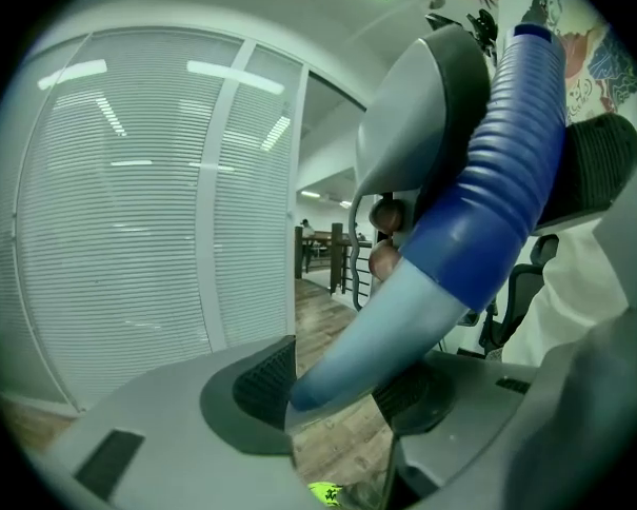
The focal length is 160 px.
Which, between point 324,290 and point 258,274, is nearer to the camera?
point 258,274

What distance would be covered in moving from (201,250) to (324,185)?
3.298 m

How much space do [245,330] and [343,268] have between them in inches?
81.35

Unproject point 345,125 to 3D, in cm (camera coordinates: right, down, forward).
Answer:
(44.8, -225.8, 230.7)

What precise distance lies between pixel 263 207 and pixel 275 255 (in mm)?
292

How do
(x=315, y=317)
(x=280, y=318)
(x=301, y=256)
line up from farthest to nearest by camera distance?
(x=301, y=256), (x=315, y=317), (x=280, y=318)

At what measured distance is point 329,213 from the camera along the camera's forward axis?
4.995 meters

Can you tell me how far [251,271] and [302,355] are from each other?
3.332ft

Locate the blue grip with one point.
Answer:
[508, 168]

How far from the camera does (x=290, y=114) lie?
0.858 m

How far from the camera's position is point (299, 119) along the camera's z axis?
89.9cm

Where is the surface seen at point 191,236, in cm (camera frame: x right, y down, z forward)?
(-62.5, -9.2, 66.7)

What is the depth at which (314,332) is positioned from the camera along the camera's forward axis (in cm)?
174.0

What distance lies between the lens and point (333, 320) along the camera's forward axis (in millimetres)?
2000

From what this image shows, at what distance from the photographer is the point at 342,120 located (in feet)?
7.666

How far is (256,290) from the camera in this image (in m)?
0.892

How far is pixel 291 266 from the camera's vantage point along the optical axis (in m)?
1.010

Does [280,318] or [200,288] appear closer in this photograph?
[200,288]
